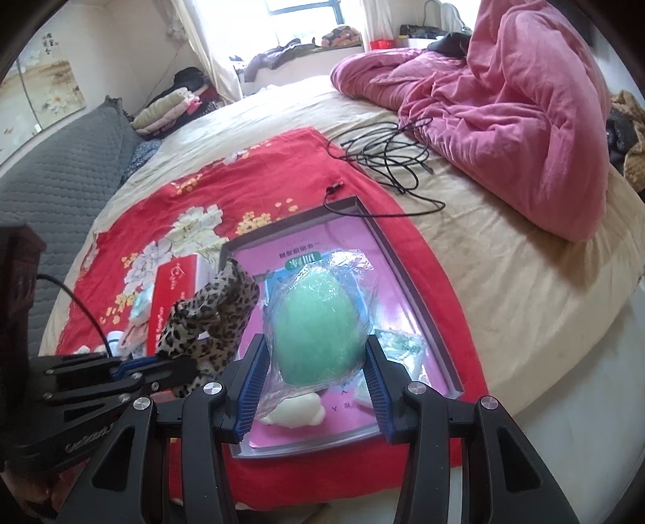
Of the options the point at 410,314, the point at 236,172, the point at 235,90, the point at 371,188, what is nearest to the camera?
the point at 410,314

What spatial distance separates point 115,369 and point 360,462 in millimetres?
223

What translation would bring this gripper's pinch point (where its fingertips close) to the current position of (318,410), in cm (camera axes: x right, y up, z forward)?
(0.0, -8.7, 7.6)

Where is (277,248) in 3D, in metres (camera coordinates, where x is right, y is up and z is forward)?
(-0.059, 0.040, 0.366)

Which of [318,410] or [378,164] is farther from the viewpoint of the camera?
[378,164]

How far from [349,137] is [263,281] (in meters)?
0.47

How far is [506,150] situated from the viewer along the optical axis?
0.825 feet

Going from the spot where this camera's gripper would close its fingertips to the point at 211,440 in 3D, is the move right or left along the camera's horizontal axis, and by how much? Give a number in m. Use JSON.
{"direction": "left", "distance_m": 0.031}

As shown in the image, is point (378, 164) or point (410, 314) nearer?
point (410, 314)

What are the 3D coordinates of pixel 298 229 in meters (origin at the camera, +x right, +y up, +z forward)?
(-0.030, 0.070, 0.375)

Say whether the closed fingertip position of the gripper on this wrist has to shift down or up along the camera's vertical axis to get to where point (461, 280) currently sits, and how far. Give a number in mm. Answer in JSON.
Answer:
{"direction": "up", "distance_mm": 31}

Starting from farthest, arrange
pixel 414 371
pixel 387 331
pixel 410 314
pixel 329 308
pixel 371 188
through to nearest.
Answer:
1. pixel 371 188
2. pixel 410 314
3. pixel 387 331
4. pixel 414 371
5. pixel 329 308

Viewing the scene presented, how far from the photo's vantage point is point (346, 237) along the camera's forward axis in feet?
1.15

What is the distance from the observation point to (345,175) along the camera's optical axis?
17.92 inches

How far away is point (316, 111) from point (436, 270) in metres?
0.80

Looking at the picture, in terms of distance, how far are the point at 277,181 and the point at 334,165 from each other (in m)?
0.13

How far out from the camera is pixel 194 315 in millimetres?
143

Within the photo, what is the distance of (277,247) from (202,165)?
0.57m

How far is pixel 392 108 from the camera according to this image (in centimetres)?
63.3

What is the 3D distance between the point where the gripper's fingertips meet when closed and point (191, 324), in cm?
8.6

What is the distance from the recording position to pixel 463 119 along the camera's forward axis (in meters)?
0.35

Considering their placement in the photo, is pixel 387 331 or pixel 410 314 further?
pixel 410 314

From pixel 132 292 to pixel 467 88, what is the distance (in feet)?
2.72

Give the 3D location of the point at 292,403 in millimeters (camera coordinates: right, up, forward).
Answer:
(-22, -113, 200)

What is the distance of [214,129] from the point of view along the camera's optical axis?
1.02 metres

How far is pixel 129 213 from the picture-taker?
2.005 ft

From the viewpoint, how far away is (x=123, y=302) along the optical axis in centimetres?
40.1
